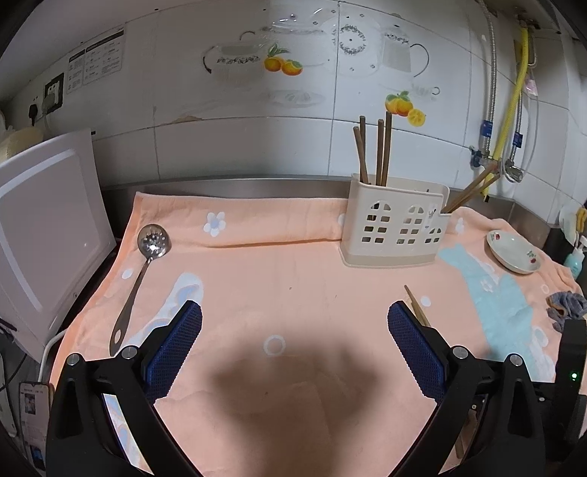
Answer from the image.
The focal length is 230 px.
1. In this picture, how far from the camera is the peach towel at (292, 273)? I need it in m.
0.355 metres.
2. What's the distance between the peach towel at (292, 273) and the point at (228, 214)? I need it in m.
0.157 metres.
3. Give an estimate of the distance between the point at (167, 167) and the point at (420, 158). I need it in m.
0.513 metres.
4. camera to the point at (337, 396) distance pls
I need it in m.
0.189 metres.
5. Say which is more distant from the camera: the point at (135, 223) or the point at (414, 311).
The point at (135, 223).
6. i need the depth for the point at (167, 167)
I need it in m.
0.381 metres.
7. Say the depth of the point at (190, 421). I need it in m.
0.151 metres.
